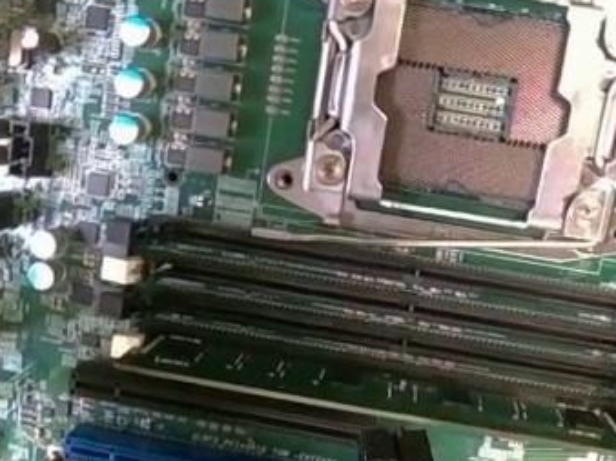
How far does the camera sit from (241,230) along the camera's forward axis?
0.201m

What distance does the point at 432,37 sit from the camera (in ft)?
0.617

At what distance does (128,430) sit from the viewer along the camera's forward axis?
0.219 m

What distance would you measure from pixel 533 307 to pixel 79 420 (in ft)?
0.457

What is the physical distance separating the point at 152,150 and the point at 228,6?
0.045 metres

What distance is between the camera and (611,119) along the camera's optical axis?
18.3 centimetres

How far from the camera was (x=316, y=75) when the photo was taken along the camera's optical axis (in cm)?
19.6

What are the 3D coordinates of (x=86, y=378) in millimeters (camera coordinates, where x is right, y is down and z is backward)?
(-63, 42, -207)

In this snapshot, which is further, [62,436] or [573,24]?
[62,436]

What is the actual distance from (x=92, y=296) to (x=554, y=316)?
133 millimetres

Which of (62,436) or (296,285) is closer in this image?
(296,285)

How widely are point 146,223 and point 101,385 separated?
0.051 meters

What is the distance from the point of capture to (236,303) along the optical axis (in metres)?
0.204

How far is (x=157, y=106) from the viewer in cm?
20.3

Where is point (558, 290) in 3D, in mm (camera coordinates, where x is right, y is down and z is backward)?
(68, 16, -191)

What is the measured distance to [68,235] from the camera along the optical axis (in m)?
0.212

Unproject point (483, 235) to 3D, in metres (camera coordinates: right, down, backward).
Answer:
(0.048, 0.001, -0.193)

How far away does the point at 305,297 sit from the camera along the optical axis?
0.201 metres

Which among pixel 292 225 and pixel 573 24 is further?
pixel 292 225

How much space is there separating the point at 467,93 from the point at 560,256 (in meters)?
0.050

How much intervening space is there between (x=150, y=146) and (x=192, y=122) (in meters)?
0.014
